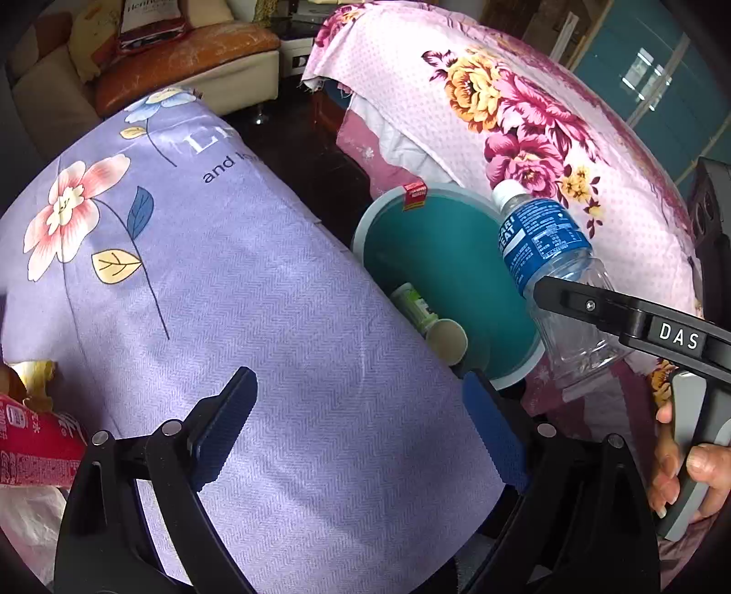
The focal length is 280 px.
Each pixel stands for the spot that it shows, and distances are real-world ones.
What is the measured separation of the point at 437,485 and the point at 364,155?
64.2 cm

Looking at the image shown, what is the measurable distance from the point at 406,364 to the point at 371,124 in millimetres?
538

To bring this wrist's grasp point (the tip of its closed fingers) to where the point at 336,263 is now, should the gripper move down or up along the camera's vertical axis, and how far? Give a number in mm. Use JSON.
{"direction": "up", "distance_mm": 56}

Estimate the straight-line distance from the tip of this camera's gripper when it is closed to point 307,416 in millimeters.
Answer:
40

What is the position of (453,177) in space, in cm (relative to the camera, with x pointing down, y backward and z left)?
(-20.3, -43.0, -16.2)

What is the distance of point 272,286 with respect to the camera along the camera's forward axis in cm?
16.6

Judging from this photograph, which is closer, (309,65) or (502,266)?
(502,266)

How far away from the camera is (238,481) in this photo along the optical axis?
11.8 centimetres

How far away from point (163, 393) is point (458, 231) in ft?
1.191

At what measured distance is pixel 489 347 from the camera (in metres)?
0.365

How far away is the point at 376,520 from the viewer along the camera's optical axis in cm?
12.0

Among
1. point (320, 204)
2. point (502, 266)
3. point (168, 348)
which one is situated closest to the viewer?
point (168, 348)

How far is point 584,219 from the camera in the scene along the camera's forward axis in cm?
28.4

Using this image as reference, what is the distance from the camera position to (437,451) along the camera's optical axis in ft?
0.465

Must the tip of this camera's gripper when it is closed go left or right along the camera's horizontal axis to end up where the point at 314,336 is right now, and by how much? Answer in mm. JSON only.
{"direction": "left", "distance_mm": 25}

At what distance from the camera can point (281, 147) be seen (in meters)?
0.935

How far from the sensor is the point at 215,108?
0.710m

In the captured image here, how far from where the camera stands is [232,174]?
193mm

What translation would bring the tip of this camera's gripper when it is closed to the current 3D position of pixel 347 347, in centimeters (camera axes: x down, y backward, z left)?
(-0.6, -2.8, 0.6)

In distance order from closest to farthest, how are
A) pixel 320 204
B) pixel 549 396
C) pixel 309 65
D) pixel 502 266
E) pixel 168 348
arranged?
pixel 168 348 < pixel 502 266 < pixel 549 396 < pixel 309 65 < pixel 320 204

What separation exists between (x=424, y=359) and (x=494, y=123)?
361 mm

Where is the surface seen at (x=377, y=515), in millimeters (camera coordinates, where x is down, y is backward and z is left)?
(122, -122, -11)

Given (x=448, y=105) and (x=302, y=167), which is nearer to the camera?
(x=448, y=105)

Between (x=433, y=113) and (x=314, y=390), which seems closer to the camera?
(x=314, y=390)

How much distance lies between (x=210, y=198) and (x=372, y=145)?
46.9 cm

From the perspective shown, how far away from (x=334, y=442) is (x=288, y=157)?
1.010m

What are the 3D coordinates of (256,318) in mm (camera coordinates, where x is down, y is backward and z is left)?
(12, -156, 59)
